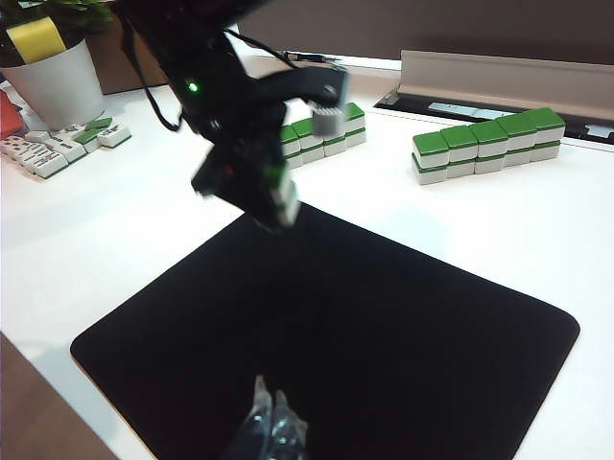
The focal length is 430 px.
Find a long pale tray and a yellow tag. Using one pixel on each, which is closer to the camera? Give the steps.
Long pale tray: pixel (508, 80), depth ≈ 63.7 cm
Yellow tag: pixel (37, 39), depth ≈ 70.4 cm
Comparison: 63.7 < 70.4
Answer: long pale tray
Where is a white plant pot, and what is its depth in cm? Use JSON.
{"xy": [60, 80], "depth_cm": 76.0}
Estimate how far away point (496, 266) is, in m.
0.410
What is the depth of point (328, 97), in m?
0.307
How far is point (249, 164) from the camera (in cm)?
32.9
